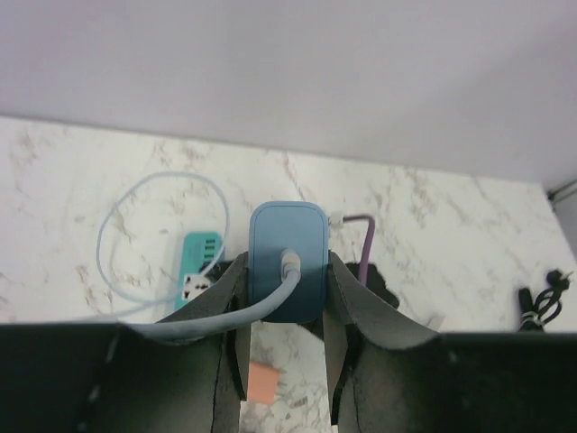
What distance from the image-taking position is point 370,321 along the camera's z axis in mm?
79

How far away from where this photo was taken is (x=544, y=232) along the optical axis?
74.3cm

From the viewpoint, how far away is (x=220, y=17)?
40.6cm

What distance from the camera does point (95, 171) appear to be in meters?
0.515

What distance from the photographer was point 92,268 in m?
0.453

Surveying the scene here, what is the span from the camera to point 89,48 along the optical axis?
0.429 m

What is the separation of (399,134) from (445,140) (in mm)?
95

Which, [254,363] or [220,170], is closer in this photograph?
[254,363]

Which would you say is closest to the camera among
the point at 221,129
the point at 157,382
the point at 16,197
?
the point at 157,382

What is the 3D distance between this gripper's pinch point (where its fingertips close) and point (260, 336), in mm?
357

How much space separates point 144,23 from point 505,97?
0.532 metres

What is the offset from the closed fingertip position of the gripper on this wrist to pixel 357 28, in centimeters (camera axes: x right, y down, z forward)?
(8.0, -25.1, 28.1)

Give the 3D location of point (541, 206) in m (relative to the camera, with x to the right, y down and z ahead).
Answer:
(0.553, -0.026, 0.781)

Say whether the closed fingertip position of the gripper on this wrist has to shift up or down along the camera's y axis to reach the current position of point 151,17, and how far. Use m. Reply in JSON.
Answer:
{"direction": "up", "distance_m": 0.247}

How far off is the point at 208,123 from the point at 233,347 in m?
0.512

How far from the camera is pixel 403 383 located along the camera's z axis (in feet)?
0.173

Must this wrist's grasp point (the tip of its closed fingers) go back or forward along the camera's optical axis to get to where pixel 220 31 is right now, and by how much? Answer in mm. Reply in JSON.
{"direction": "forward", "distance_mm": 272}

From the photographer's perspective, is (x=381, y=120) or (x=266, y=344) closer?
(x=266, y=344)

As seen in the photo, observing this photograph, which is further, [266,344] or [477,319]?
[477,319]

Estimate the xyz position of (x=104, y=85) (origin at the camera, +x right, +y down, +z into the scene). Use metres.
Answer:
(-0.260, -0.182, 0.480)

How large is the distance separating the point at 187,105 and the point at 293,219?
46.4cm

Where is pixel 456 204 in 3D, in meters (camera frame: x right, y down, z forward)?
(0.325, -0.027, 0.703)

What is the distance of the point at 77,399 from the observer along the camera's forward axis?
0.035m

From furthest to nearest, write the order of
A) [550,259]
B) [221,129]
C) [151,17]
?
[550,259]
[221,129]
[151,17]

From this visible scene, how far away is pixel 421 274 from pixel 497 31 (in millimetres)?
370

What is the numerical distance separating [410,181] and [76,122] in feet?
1.939

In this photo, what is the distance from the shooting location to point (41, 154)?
503mm
